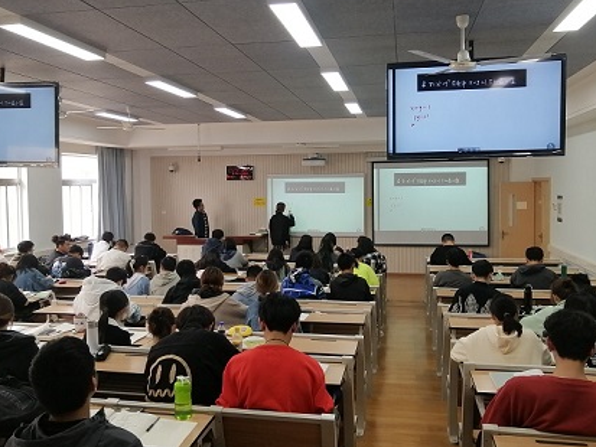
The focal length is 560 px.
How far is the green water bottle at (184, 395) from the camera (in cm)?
263.6
